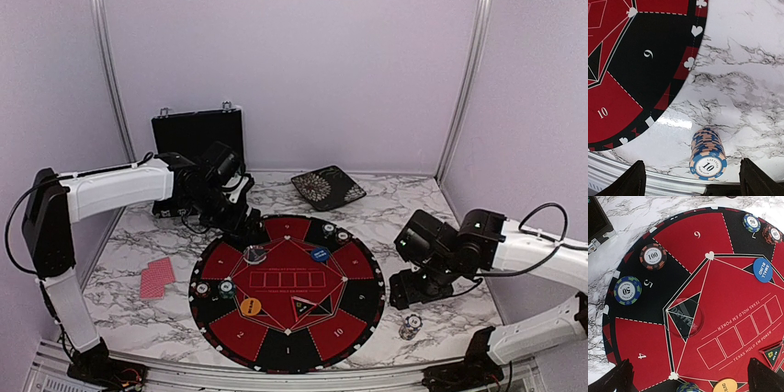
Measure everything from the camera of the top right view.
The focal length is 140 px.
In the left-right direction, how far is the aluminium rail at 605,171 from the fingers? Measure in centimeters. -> Roughly 16.8 cm left.
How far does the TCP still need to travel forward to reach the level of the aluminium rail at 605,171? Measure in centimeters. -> Still 6.7 cm.
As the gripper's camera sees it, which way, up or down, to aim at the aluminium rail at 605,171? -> Shift down.
